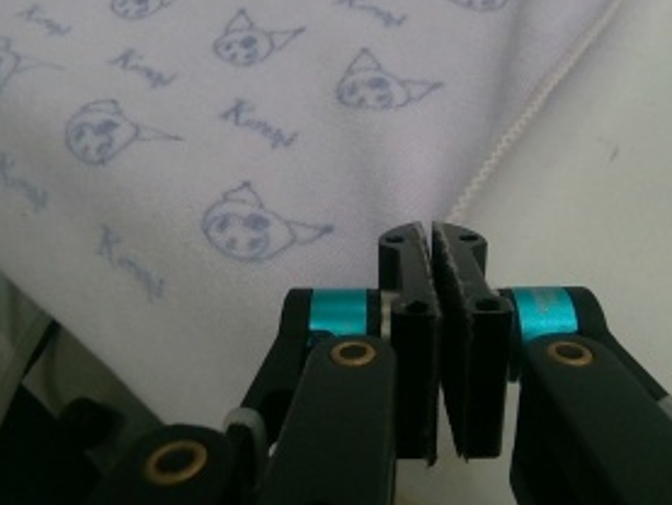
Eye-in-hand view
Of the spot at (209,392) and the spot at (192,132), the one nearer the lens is the spot at (209,392).
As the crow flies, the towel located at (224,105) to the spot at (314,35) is 4 cm.
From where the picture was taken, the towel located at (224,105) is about 16 cm away.
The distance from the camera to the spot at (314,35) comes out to 18 cm.
